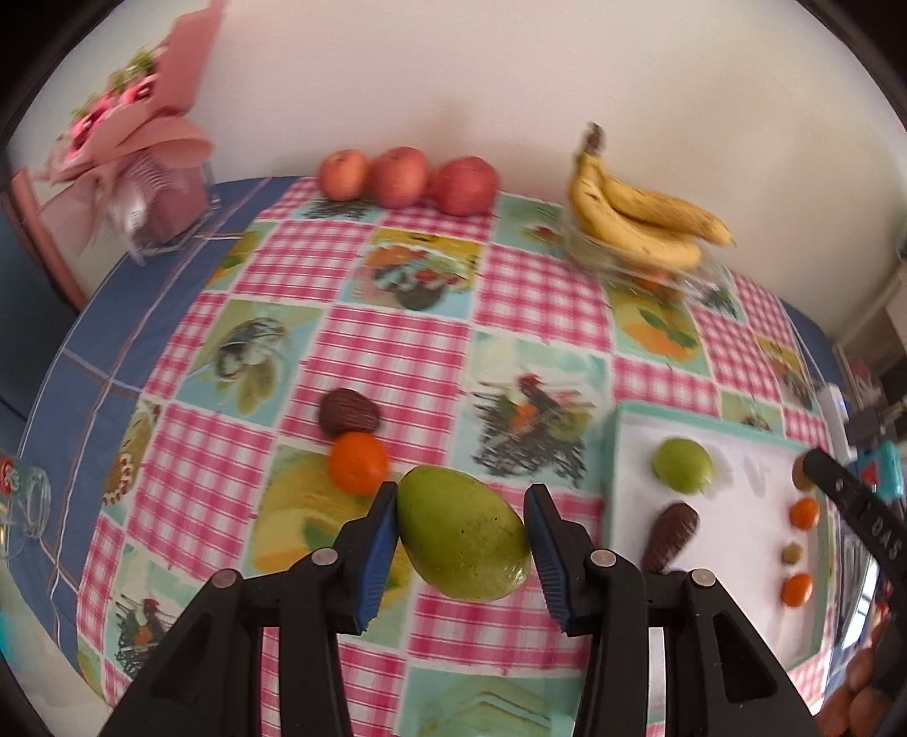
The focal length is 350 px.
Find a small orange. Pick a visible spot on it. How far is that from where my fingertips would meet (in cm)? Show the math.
Where the fingertips would meet: pixel (458, 489), depth ≈ 13.1 cm
Small orange: pixel (357, 461), depth ≈ 19.4 cm
Ahead = object depth - fingertip depth = 19.4 - 13.1 = 6.3 cm
Right of the fingertips ≈ -5.9 cm
Down from the fingertips ≈ 0.2 cm
Distance = √(ahead² + right² + down²) = √(6.3² + (-5.9)² + 0.2²) = 8.6 cm
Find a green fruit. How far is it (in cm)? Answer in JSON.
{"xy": [464, 538], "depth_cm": 9.1}
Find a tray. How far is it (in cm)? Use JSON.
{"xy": [744, 528], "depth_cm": 21.4}
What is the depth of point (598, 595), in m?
0.06
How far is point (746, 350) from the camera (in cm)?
31.2
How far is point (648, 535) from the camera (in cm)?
21.1
